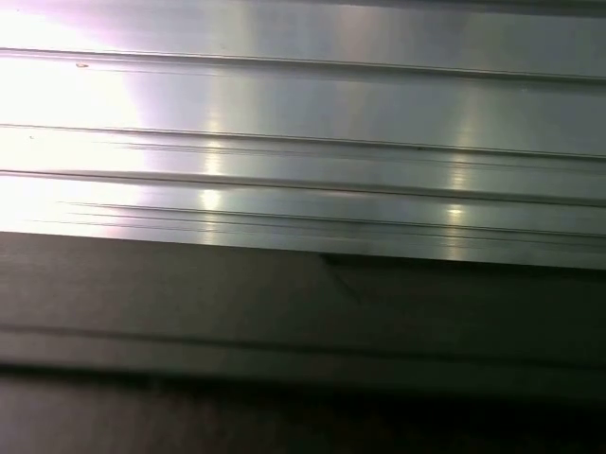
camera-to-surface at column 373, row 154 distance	19.5 cm
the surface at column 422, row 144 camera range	19.1 cm
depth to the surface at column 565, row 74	18.5 cm
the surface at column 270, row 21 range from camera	19.0 cm
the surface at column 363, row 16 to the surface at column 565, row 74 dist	10.5 cm
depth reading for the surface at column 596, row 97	18.5 cm
